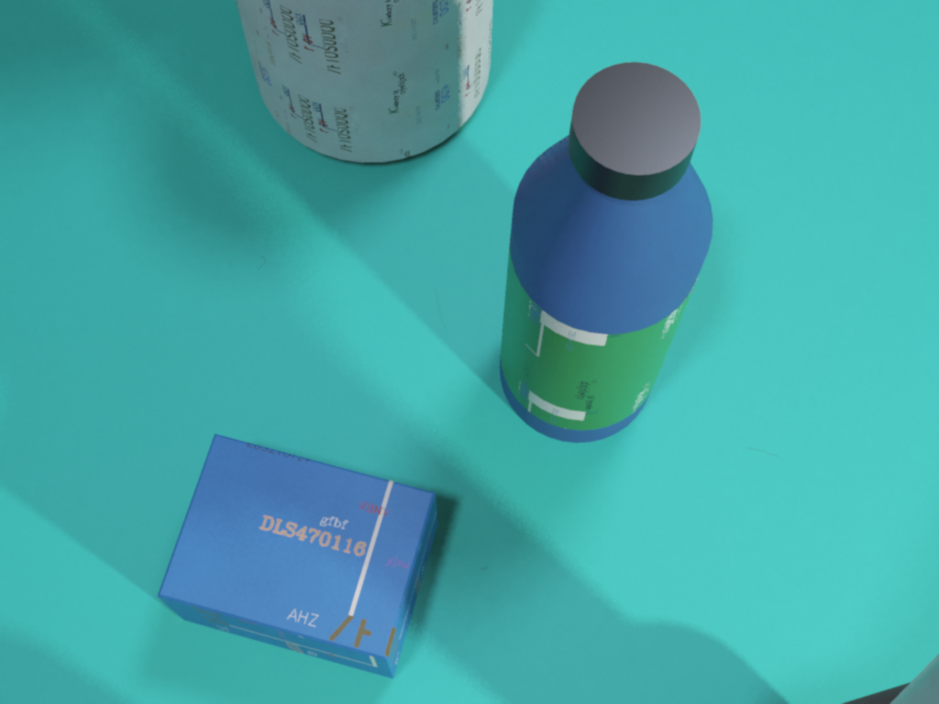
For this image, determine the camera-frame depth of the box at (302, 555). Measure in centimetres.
41.2 centimetres.
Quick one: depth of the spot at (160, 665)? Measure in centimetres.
44.5 centimetres.
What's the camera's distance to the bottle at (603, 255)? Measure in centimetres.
34.5 centimetres.
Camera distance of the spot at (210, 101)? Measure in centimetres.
51.8 centimetres.
